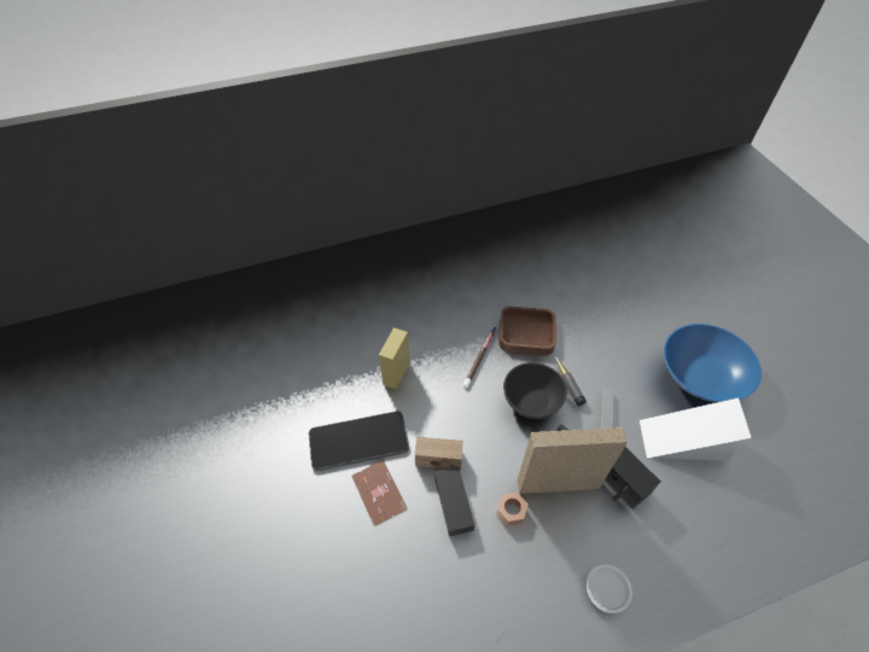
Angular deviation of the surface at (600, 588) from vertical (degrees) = 90
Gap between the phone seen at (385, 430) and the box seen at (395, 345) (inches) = 1.7
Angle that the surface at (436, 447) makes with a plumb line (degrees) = 90
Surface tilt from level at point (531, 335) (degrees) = 0
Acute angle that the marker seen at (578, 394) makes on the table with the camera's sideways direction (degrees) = 71
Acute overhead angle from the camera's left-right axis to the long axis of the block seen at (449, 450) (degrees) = 5
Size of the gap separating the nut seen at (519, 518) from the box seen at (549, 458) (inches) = 0.3
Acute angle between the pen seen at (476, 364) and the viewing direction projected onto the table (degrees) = 25
